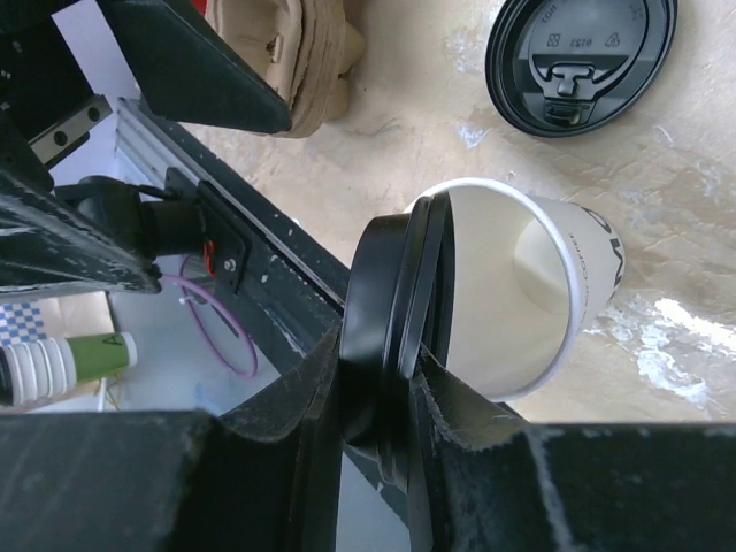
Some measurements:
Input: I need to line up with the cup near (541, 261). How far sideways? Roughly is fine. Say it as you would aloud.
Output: Right by ten centimetres
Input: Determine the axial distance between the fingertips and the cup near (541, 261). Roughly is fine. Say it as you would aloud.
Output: Ten centimetres
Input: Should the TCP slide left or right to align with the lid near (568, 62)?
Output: Right
